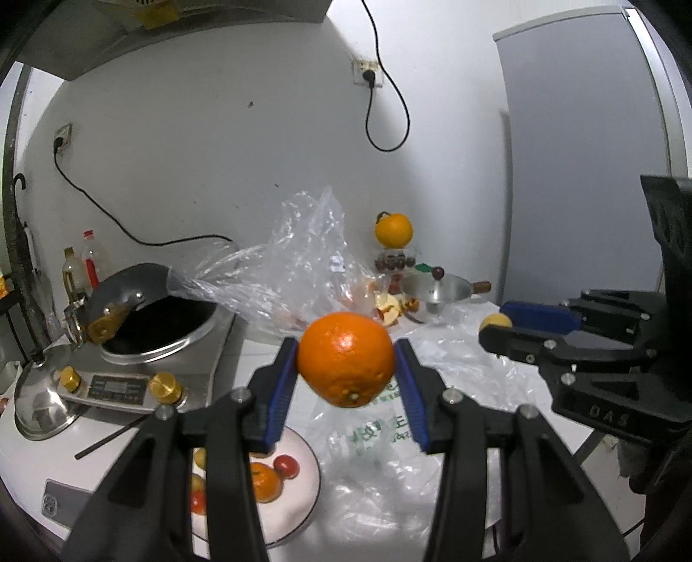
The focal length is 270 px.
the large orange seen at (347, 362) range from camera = 10 centimetres
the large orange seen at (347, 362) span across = 4 centimetres
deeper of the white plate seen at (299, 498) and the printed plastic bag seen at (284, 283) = the printed plastic bag
